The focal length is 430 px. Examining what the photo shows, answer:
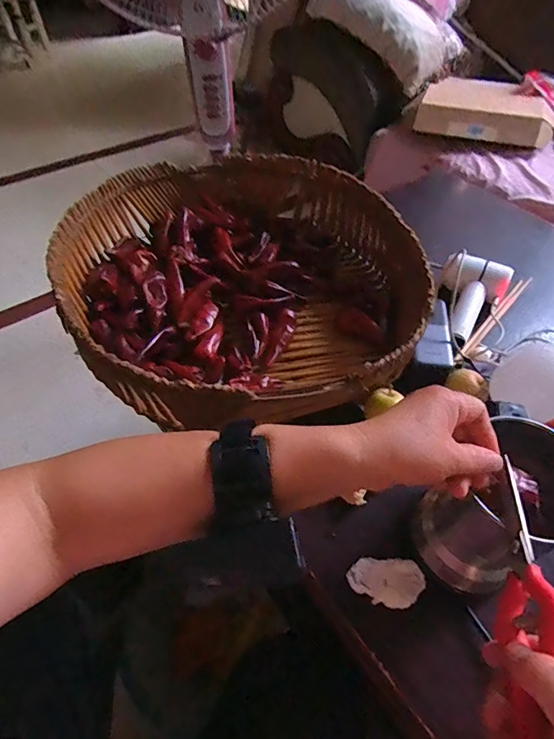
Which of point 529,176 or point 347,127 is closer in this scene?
point 529,176

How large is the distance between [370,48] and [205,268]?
1.468 metres

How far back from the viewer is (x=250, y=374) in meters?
0.541

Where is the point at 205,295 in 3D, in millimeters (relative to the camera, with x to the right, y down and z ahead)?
(-101, -104, 602)

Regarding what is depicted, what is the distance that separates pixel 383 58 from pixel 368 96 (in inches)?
5.16

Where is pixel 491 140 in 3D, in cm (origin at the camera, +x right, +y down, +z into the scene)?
(71.2, -76.2, 142.3)

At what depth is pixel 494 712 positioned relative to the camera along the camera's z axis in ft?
0.774

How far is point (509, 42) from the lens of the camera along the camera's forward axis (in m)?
1.920

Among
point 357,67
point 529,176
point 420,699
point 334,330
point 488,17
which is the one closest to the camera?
point 420,699

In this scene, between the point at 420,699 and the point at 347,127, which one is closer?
the point at 420,699

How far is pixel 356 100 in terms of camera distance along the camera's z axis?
67.73 inches

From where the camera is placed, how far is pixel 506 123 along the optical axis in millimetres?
1383

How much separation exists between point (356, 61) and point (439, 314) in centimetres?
151.2

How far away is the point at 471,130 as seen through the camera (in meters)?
1.429

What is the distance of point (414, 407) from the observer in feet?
0.959

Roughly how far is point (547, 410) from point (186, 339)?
441mm

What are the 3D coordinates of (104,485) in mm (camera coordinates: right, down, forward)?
(-104, 70, 258)

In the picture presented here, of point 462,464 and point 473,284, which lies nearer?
point 462,464

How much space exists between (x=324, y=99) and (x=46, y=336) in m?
1.467

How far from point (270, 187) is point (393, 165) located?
3.387 feet

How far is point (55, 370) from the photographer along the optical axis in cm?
143.3

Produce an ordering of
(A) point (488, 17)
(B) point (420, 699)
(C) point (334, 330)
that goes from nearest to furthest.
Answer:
(B) point (420, 699)
(C) point (334, 330)
(A) point (488, 17)

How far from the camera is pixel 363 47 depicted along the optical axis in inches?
63.13
